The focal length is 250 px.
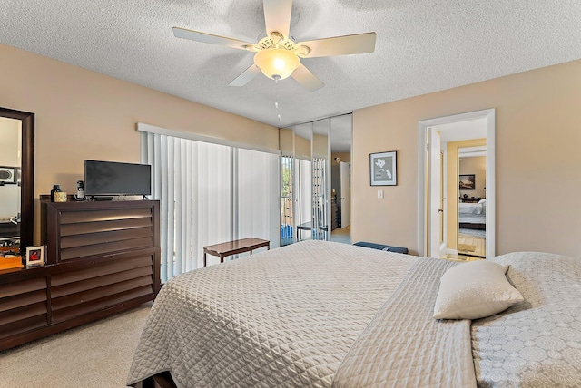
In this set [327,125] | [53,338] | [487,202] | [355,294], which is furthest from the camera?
[327,125]

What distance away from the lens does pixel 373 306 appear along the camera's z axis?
47.9 inches

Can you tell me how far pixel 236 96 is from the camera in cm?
326

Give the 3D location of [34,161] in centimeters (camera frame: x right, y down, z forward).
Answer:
(-227, -29, 224)

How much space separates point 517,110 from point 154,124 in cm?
407

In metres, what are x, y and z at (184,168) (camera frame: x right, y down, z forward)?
(-1.43, -0.35, 3.41)

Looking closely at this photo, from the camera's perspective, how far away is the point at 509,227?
8.82 ft

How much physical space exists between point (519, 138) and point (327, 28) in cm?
236

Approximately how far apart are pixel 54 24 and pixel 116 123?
3.46ft

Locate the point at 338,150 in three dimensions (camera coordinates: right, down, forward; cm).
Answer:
(82, -74, 434)

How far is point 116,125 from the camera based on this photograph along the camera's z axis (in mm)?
2768

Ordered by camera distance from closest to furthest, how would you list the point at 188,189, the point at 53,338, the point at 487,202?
the point at 53,338 → the point at 487,202 → the point at 188,189

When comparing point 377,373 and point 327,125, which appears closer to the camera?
point 377,373

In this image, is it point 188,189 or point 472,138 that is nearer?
point 188,189

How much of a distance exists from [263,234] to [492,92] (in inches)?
149

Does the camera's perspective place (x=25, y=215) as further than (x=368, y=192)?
No

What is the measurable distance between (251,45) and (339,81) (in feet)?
4.59

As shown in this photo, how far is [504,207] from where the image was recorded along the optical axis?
2717 millimetres

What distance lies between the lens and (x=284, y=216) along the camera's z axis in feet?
15.9

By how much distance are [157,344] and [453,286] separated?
1.56 metres

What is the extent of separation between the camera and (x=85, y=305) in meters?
2.25

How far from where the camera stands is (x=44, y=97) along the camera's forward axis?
230cm

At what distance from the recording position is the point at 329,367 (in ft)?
2.60
